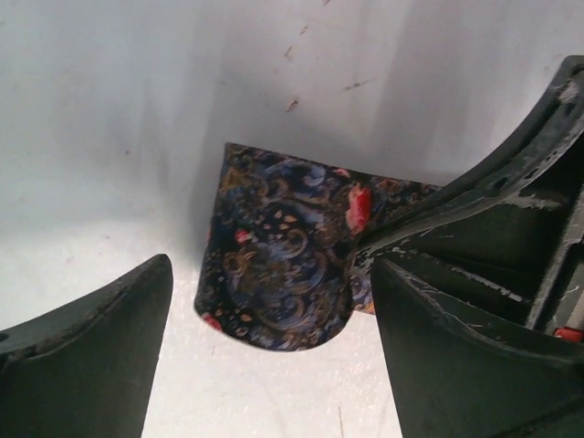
Operator: For this image, determine the depth of the point at (293, 327). [centimeters] Round it.
Robot: About 14 centimetres.
Operator: Which object has the greater depth, the point at (479, 304) or the point at (138, 317)?
Robot: The point at (479, 304).
Operator: Estimate how far from the lens the point at (216, 175) is. [centimeters] Round it.
Robot: About 17 centimetres.
Operator: Which one is closer up, the point at (509, 335) or the point at (187, 244)?
Robot: The point at (509, 335).
Operator: Can you tell if the point at (73, 228) is more than 20 centimetres away from the camera? Return a boolean.
Robot: False
